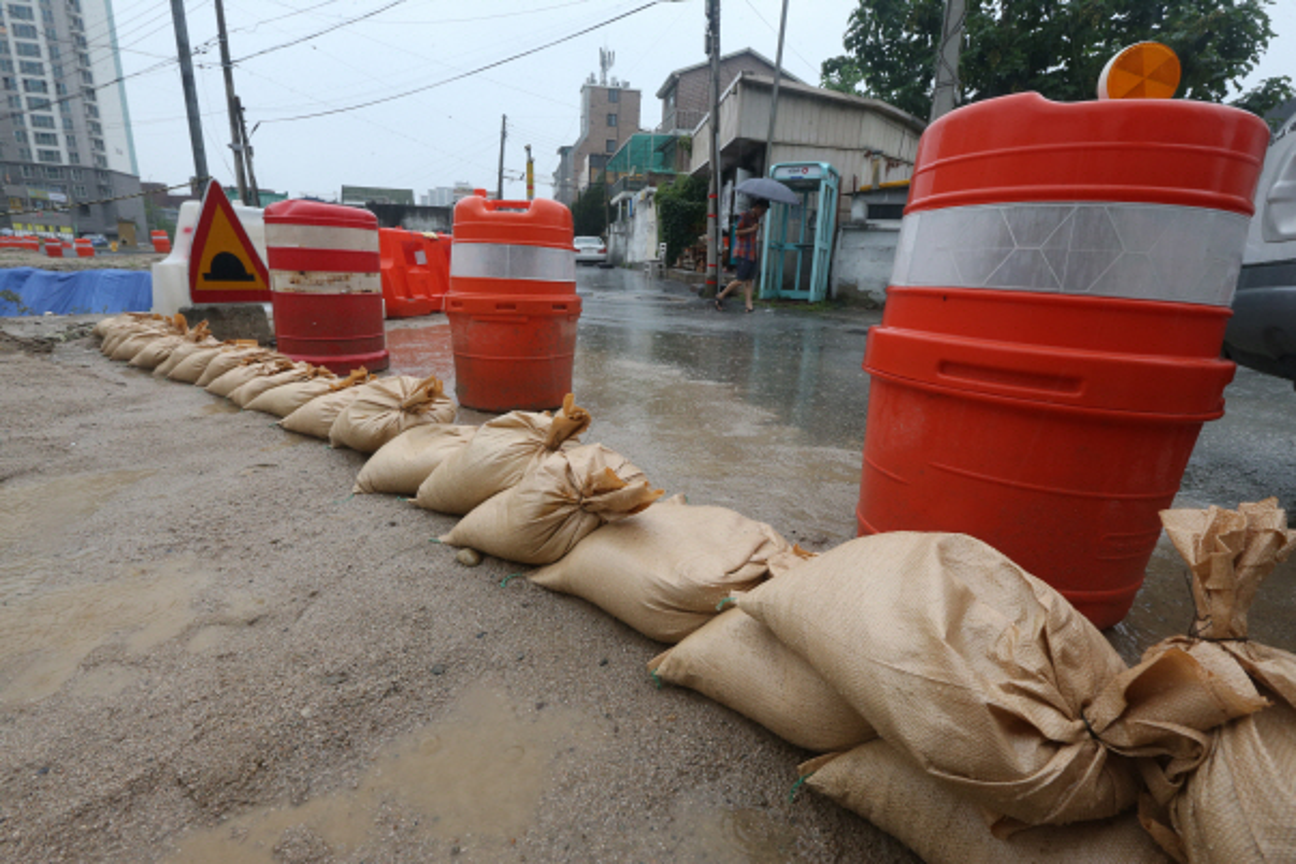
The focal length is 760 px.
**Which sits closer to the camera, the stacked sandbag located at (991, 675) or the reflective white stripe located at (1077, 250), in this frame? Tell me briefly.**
The stacked sandbag, by the look of it.

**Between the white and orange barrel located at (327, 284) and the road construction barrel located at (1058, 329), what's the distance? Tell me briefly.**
100.6 inches or so.

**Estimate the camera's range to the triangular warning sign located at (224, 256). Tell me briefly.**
Looks like 131.0 inches.

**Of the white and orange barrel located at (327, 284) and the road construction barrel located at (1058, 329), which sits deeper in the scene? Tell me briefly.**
the white and orange barrel

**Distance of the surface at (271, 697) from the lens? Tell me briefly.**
Around 44.5 inches.

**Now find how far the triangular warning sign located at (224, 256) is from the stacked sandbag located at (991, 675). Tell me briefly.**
Around 137.8 inches.

